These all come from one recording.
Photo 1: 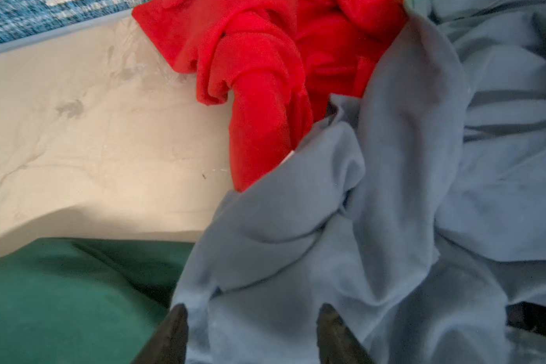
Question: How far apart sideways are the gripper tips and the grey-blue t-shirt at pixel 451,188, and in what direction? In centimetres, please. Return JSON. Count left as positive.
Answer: {"left_cm": -11.5}

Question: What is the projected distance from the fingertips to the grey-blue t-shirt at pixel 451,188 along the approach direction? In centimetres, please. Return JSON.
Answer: {"estimate_cm": 6.9}

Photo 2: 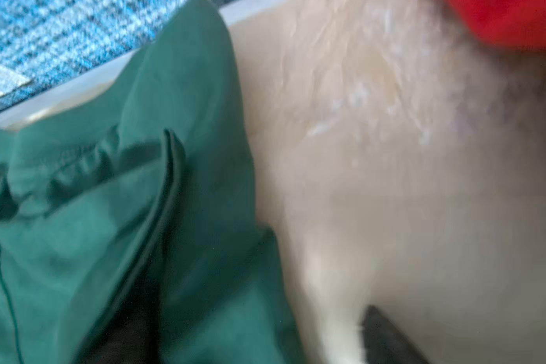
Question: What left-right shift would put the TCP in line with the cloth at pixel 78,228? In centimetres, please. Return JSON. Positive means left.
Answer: {"left_cm": 7.2}

